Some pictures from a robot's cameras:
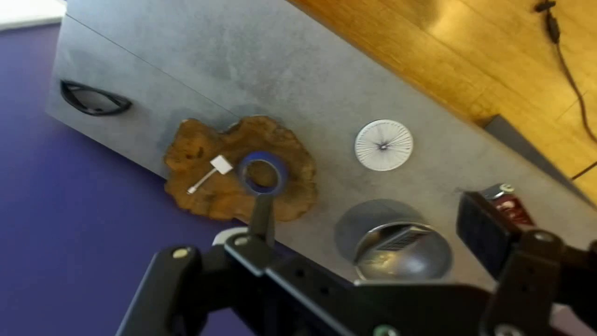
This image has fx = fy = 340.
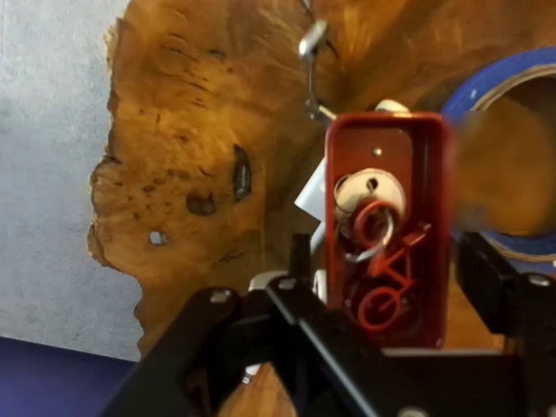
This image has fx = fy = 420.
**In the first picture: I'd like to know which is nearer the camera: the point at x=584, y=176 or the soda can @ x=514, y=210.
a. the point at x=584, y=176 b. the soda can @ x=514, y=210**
b. the soda can @ x=514, y=210

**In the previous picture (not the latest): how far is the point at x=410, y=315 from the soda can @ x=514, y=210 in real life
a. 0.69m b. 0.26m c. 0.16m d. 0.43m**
a. 0.69m

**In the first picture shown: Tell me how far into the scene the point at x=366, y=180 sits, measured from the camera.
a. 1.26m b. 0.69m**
b. 0.69m

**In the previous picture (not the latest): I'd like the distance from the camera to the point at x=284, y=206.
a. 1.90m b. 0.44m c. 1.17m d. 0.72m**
d. 0.72m

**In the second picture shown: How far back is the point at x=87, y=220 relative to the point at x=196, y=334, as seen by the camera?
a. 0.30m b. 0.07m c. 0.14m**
c. 0.14m

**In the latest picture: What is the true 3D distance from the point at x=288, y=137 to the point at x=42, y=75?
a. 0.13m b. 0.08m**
a. 0.13m

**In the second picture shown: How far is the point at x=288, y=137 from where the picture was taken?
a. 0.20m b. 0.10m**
a. 0.20m

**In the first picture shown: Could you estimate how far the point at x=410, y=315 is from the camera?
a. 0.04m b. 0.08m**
b. 0.08m

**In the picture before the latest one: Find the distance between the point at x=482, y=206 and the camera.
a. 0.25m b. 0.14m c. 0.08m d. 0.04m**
b. 0.14m

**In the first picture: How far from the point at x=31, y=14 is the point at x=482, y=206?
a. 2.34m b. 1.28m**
b. 1.28m

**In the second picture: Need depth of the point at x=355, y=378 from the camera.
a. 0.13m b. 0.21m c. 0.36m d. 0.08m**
d. 0.08m

